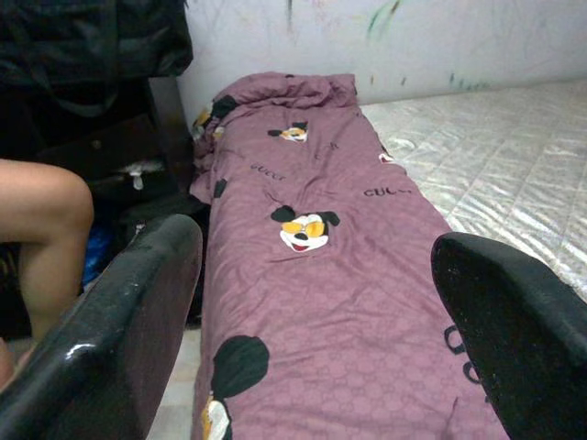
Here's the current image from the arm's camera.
Q: please estimate depth for the blanket at 321,229
Don't use digits.
A: Seventy-one centimetres
Q: How much further from the camera does the point at 31,229 appear to be than the point at 178,322? Don't use digits.
A: Fifty-five centimetres
Q: Estimate how far from the lens the point at 301,322 is. Don't use digits.
A: Fifty-three centimetres
Q: How far into the scene is the point at 448,148, counting from the camera? Don't use digits.
A: One hundred centimetres
